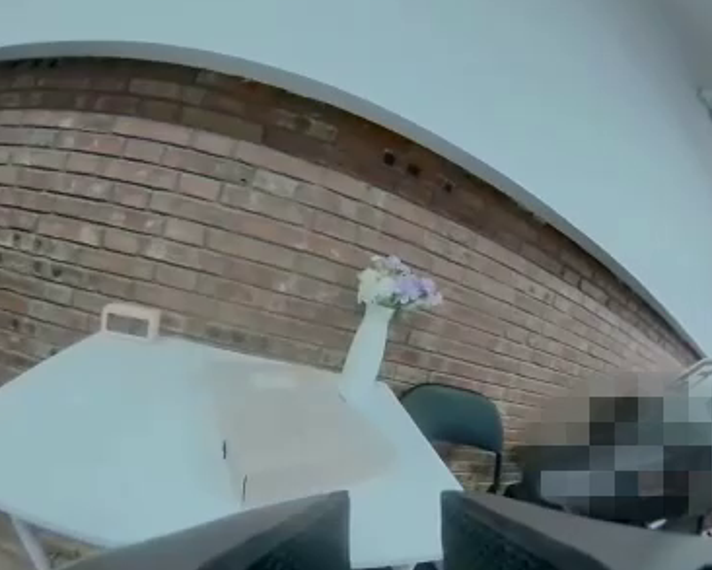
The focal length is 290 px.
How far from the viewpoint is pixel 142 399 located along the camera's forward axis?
0.45 meters

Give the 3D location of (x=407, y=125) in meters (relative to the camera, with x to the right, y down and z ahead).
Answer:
(0.120, -0.410, 0.721)

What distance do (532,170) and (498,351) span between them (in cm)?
62.7

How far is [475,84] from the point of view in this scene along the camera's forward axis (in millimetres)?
712

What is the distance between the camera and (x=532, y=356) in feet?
3.33

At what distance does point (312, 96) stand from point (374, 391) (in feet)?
2.65

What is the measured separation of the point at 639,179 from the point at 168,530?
164.4 centimetres

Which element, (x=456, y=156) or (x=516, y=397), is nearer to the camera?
(x=456, y=156)

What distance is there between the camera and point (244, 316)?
795mm

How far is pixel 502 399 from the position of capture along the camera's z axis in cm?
100.5

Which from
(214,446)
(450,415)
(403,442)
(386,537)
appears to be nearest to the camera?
(386,537)

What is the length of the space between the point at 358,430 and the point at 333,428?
47 millimetres

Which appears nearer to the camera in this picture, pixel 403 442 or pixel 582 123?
pixel 403 442

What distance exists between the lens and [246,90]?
747 mm

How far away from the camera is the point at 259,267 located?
0.80 metres

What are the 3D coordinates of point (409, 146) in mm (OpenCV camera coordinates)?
(146, -410, 842)

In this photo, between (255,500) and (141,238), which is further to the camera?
(141,238)

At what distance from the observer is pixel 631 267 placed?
35.74 inches

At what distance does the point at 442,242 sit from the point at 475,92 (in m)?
0.44

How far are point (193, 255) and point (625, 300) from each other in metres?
1.78

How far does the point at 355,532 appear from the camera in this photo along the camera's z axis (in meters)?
0.29

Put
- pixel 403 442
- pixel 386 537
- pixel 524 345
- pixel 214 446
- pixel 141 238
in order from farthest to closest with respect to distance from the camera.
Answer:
pixel 524 345 > pixel 141 238 > pixel 403 442 > pixel 214 446 > pixel 386 537

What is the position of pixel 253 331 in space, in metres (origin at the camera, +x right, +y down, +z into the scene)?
(-0.285, 0.123, 0.802)
